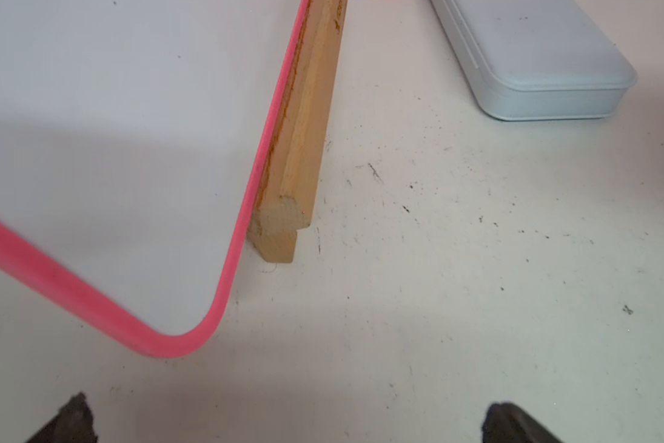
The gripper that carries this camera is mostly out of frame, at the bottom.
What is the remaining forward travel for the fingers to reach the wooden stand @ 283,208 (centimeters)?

7.8 centimeters

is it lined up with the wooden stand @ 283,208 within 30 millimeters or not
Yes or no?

yes

